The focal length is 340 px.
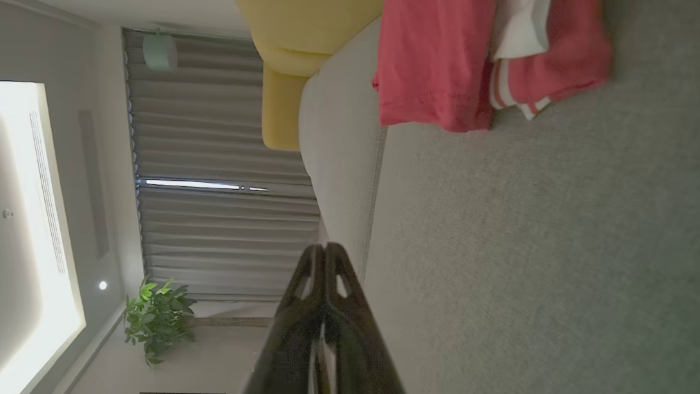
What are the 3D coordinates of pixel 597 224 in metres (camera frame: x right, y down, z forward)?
(0.092, 0.010, 0.132)

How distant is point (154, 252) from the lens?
377.3cm

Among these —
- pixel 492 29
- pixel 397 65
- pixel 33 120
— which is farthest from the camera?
pixel 33 120

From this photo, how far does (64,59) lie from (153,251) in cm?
209.4

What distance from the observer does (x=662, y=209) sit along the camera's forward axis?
112 mm

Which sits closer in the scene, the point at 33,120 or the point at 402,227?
the point at 402,227

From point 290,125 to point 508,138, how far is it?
2728 mm

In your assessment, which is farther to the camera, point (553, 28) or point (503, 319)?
point (503, 319)

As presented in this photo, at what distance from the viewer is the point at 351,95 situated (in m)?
0.689

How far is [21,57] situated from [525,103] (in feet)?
10.809

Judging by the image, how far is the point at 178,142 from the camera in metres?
3.512

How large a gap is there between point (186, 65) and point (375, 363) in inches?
153.25

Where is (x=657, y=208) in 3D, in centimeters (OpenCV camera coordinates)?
(9.8, 0.4, 11.4)

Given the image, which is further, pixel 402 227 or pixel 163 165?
pixel 163 165

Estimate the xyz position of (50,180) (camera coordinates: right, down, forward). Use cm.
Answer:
(-234.0, -14.1, 244.5)

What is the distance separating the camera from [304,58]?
162.4 cm

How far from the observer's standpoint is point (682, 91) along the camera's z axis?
111 millimetres

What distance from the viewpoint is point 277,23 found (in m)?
0.985

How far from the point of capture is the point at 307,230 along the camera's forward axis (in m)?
4.015

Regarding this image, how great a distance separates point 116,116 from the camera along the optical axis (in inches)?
129.42

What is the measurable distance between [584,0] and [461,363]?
180 mm

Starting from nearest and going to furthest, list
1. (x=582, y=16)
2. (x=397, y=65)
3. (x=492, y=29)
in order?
(x=582, y=16) < (x=492, y=29) < (x=397, y=65)

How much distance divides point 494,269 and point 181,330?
3.727 metres
